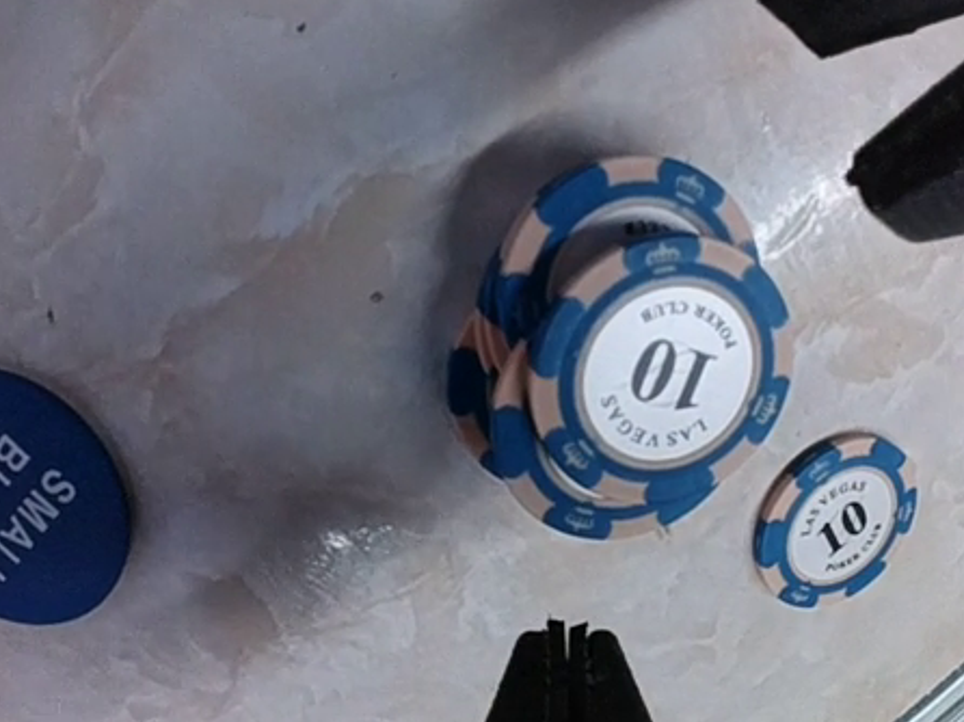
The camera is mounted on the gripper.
Question: What move in the gripper's own frame would carry the fingertips to the blue round button near (7, 496), in m? Answer in JSON. Count right and down and forward as positive.
Answer: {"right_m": -0.093, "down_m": -0.010, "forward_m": 0.014}

Question: How far ahead of the fingertips, in the direction they point, is the blue chip near (835, 517), in m? Answer in JSON.
Answer: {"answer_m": 0.046}

Question: Estimate how far the blue chip near (835, 517) sits to the left or right of the gripper tips. (in m) Answer in JSON. Count right as positive.
Answer: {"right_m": 0.056}

